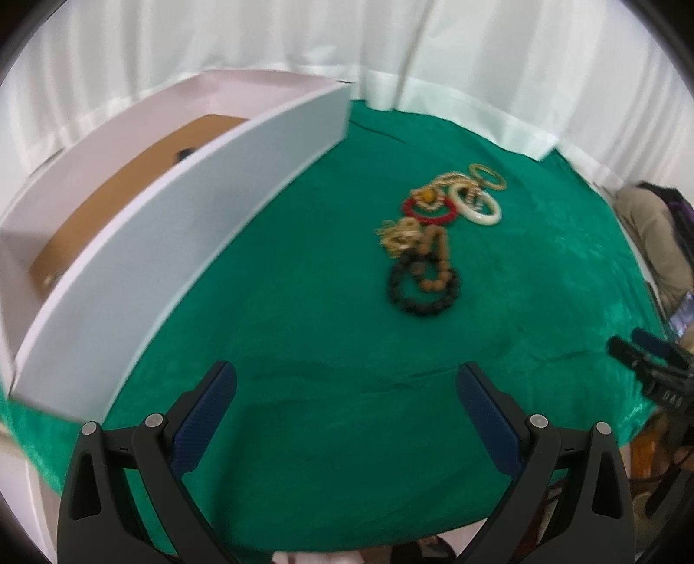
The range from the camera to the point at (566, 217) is 37 cm.
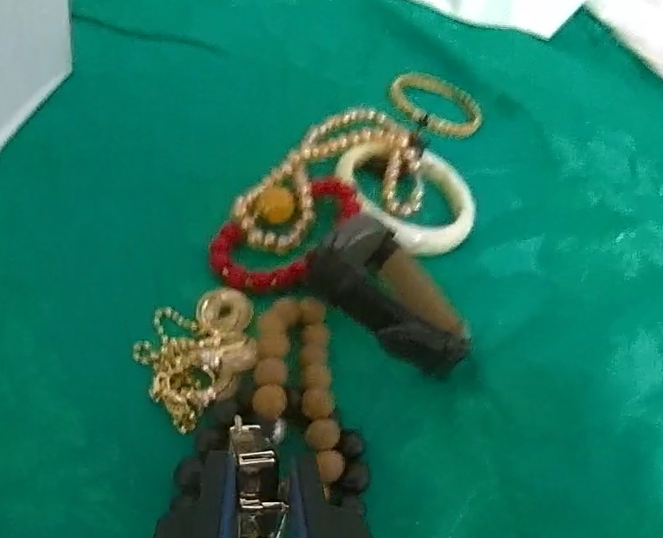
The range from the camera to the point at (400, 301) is 21 cm.
